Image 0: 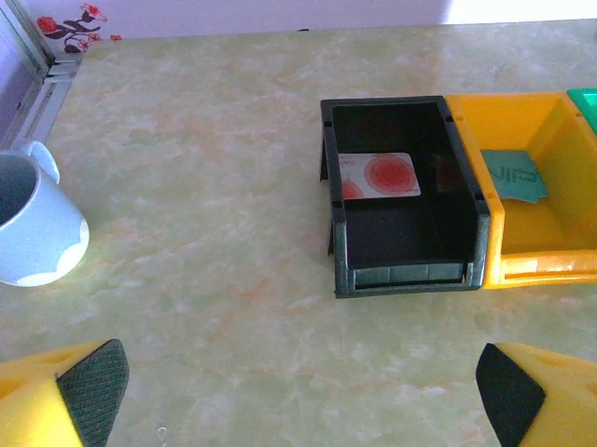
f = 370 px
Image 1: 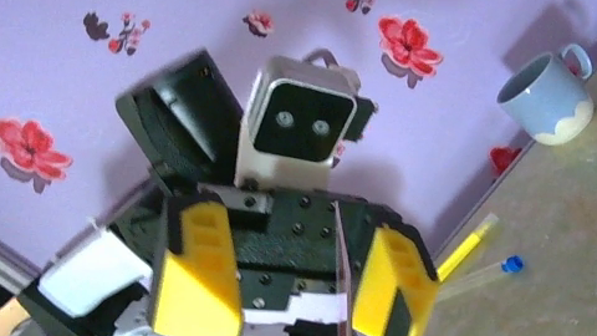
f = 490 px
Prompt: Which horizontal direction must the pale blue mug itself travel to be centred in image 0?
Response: right

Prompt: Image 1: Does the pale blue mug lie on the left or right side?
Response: right

